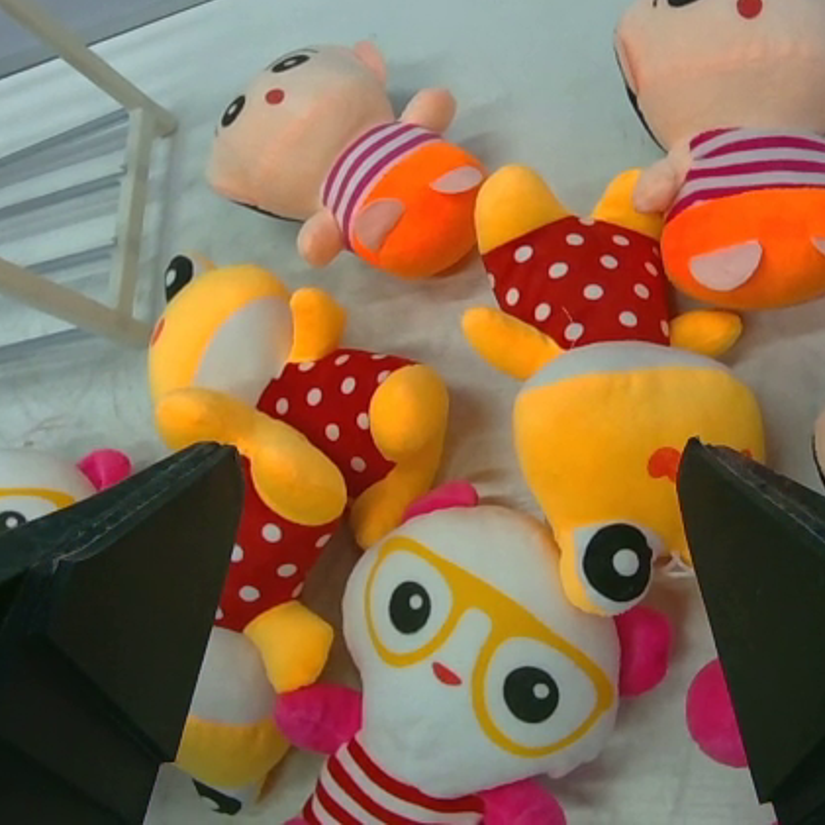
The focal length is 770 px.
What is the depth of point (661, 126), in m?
0.366
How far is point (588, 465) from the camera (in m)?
0.290
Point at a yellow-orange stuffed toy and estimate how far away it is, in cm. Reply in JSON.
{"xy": [624, 379], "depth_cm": 29.5}
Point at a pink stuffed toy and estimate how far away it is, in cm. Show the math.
Location: (492, 682)
Edges: (342, 621), (566, 774)
Size in the image = √((566 − 342)² + (774 − 621)²) = 271 px
Real size ≈ 10.8 cm
Distance from the camera = focal length × real size / size in the image = 770 × 10.8 / 271 = 30.7 cm
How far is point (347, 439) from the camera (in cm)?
37.3
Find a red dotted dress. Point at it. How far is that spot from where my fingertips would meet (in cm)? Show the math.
Where the fingertips would meet: at (445, 449), depth ≈ 14.9 cm
Red dotted dress: at (579, 277), depth ≈ 34.5 cm
Forward = object depth − fingertip depth = 34.5 − 14.9 = 19.6 cm
Right of the fingertips ≈ 5.6 cm
Down from the fingertips ≈ -5.2 cm
Straight-line distance = √(forward² + right² + down²) = √(19.6² + 5.6² + (-5.2)²) = 21.0 cm
